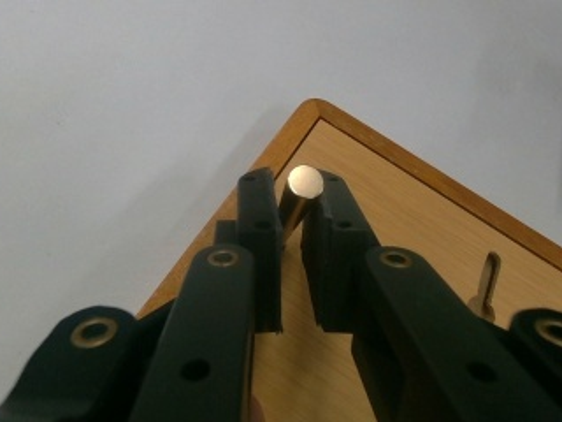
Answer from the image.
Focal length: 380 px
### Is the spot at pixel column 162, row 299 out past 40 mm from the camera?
Yes

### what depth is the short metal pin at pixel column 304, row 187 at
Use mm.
99

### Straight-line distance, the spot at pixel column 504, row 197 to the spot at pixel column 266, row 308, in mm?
148

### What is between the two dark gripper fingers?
A short, shiny metal rod.

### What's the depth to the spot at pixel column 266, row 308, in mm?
84

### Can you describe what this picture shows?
A dark two-fingered gripper holds a short, shiny metal rod above a wooden board with a raised rim, which lies on a pale surface.

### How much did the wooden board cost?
I can't tell from the photo.

